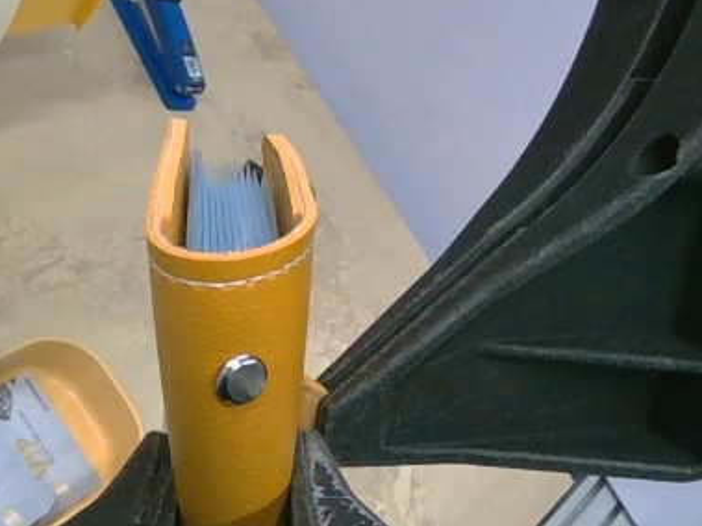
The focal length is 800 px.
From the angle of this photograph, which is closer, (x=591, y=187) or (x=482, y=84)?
(x=591, y=187)

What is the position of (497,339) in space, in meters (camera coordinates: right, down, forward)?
(0.027, 0.015, 0.153)

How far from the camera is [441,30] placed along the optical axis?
815 millimetres

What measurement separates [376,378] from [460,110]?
0.70 metres

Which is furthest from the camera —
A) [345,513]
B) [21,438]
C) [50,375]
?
[50,375]

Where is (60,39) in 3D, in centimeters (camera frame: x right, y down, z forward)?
(-24.6, -18.8, 66.6)

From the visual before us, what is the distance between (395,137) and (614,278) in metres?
0.72

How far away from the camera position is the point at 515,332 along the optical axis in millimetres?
154

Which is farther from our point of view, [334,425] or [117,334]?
[117,334]

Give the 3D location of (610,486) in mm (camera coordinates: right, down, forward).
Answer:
(267, 232, 832)

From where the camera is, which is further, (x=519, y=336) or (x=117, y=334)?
(x=117, y=334)

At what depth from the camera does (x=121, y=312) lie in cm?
56.2

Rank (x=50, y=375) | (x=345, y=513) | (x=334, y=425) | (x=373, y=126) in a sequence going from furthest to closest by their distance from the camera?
(x=373, y=126) → (x=50, y=375) → (x=334, y=425) → (x=345, y=513)

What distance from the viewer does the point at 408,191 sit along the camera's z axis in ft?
2.86

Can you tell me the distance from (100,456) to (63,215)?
0.19 metres

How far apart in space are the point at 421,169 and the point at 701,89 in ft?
2.34

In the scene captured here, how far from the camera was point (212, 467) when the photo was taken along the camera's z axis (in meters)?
0.10

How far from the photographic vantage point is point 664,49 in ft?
0.52

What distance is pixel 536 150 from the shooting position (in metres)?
0.17

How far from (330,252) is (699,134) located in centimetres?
61.3

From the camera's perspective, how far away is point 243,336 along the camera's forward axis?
3.61 inches

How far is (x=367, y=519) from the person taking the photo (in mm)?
96

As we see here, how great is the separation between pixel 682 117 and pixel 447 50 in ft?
2.28
